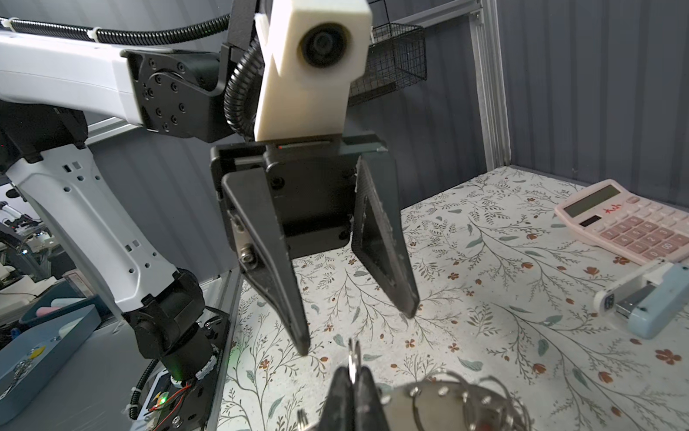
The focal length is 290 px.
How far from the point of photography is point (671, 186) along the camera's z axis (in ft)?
1.483

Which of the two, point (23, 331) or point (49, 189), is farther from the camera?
point (23, 331)

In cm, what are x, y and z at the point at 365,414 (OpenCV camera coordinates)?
(0.5, 4.5, 7.1)

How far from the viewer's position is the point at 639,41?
429 mm

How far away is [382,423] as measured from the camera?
6.9 cm

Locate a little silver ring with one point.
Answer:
(353,357)

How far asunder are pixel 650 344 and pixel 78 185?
63.7cm

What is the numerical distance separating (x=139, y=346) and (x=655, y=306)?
607 millimetres

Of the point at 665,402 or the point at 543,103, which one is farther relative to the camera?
the point at 543,103

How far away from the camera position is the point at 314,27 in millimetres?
99

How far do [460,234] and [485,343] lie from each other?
243 mm

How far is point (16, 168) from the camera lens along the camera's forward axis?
32.6cm

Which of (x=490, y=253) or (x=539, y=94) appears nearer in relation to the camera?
(x=490, y=253)

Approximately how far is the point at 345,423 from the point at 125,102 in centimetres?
29.4

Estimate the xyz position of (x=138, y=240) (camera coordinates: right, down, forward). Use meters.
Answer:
(-0.267, 0.030, 0.390)

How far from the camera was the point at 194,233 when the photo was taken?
2.347ft

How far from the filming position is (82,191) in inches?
13.96

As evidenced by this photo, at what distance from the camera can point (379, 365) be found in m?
0.364
